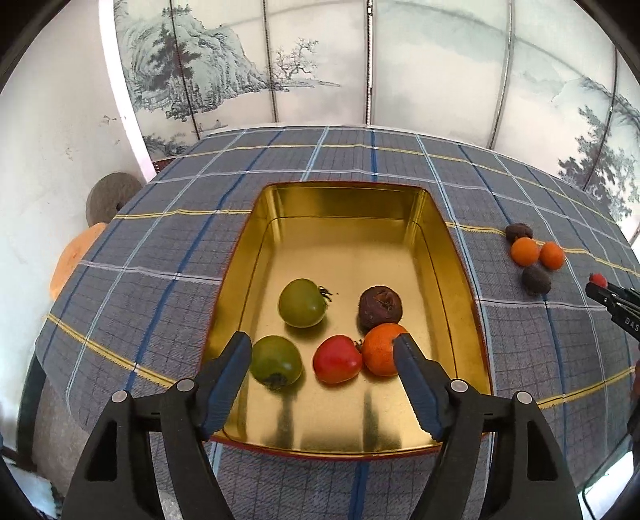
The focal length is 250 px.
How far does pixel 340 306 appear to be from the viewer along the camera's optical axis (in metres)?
0.205

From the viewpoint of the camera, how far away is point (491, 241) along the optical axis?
9.80 inches

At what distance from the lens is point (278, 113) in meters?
0.972

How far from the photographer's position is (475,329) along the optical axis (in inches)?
5.44

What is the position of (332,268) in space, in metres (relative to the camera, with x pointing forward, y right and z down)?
(0.231, 0.011, -0.002)

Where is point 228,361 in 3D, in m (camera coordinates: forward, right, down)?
(0.086, -0.036, 0.035)

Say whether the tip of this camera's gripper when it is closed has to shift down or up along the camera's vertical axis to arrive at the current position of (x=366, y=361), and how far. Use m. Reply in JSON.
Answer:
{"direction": "down", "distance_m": 0.026}

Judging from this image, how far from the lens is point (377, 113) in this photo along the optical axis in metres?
0.739

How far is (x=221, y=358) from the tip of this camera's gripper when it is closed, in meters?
0.059

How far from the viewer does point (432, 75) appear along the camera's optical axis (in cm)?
56.7

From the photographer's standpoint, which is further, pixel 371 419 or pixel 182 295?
pixel 182 295

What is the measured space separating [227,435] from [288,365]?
73 millimetres

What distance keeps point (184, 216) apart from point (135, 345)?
0.630 feet

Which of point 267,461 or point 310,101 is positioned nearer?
point 267,461

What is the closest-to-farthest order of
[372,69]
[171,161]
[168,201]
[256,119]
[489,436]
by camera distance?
[489,436] < [168,201] < [372,69] < [256,119] < [171,161]

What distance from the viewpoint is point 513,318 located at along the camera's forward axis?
0.184 metres

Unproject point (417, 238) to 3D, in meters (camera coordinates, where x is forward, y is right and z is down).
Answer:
(0.253, 0.105, -0.035)

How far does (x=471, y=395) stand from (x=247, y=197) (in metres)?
0.328

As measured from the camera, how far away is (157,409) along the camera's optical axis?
60 mm

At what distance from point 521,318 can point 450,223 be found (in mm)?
145

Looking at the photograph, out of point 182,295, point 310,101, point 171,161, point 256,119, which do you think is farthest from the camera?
point 171,161

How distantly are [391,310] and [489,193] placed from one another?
1.001 ft

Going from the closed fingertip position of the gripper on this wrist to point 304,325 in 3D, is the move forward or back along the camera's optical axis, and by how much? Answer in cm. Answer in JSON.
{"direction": "forward", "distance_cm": 4.7}

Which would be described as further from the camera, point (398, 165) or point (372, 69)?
point (372, 69)

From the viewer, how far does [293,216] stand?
0.275m

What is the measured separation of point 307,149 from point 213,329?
0.378 metres

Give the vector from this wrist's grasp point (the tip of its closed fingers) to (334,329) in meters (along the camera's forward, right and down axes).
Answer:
(0.062, 0.011, 0.012)
